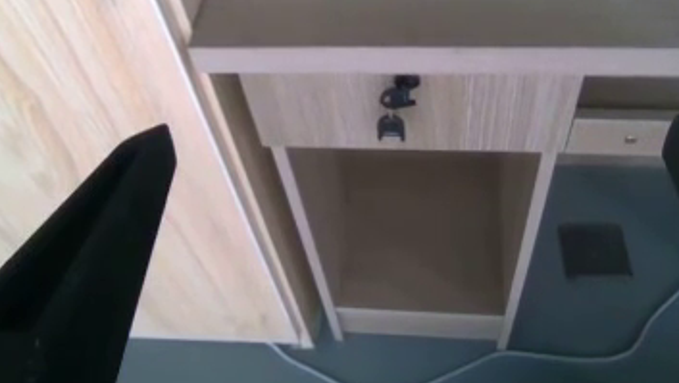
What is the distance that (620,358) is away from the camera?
1.014 metres

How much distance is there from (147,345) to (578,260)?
2.493ft

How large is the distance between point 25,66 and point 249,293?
16.81 inches

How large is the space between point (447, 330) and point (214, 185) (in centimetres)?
52.3

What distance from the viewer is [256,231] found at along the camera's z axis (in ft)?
2.417

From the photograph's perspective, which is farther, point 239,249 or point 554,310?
point 554,310

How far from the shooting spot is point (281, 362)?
1068 mm

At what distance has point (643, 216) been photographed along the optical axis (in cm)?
114.4

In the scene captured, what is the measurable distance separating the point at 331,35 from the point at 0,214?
18.70 inches

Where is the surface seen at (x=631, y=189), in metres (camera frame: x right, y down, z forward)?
(0.556, -0.003, 1.179)

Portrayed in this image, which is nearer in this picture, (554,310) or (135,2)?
(135,2)

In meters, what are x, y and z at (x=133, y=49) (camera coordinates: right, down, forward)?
(-0.163, -0.114, 0.508)

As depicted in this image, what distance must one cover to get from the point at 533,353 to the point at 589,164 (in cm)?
41.2

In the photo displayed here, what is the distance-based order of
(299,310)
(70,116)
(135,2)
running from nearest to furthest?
(135,2)
(70,116)
(299,310)

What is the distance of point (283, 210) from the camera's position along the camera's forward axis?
2.597ft

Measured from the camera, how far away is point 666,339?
3.364ft

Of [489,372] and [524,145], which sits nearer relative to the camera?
[524,145]

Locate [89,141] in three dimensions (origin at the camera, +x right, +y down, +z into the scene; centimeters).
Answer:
(-23.7, -4.8, 61.0)

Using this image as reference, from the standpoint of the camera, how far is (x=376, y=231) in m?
1.048

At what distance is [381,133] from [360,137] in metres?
0.038

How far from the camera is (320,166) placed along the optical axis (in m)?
0.811

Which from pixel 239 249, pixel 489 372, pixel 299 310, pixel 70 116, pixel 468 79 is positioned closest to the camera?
pixel 468 79

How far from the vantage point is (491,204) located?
105.4 centimetres
